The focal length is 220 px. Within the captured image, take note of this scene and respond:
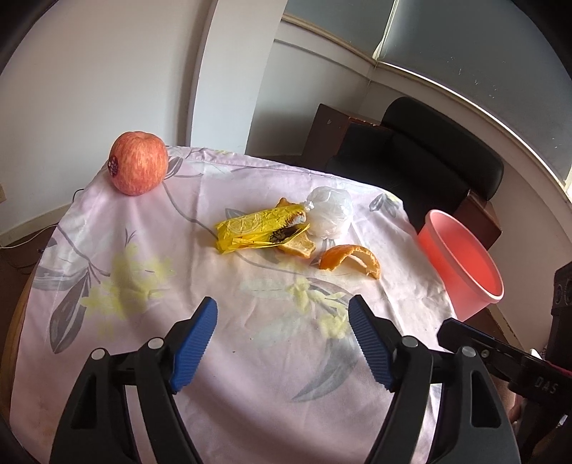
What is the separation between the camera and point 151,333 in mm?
130

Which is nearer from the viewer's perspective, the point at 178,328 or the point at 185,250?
the point at 178,328

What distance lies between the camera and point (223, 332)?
15.3 centimetres

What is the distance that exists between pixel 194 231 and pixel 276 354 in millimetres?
144

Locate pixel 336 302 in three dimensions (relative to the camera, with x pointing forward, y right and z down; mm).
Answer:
(203, 50, 59)

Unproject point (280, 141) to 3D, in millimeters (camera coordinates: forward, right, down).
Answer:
(1338, -28, -657)

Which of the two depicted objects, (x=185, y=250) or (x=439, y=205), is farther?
(x=439, y=205)

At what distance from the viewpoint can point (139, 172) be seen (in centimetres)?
19.9

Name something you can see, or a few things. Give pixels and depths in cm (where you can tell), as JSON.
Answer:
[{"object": "pink bin", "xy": [460, 265]}, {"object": "floral pink cloth", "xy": [143, 285], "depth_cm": 15.3}, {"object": "yellow wrapper", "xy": [260, 228], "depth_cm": 20.7}, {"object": "dark armchair", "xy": [411, 157], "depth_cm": 99.8}, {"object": "red apple", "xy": [139, 168], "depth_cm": 19.7}, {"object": "knotted white plastic bag", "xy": [328, 212], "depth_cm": 22.6}]

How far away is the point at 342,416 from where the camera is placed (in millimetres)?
123

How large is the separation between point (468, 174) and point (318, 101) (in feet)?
3.371

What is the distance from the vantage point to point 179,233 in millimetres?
206

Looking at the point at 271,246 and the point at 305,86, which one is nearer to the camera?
the point at 271,246

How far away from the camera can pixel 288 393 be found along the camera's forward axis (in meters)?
0.131

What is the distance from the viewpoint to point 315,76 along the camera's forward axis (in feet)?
3.481

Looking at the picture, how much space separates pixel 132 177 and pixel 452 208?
48.45 inches

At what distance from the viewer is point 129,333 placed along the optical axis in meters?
0.124

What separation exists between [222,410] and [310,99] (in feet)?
4.948
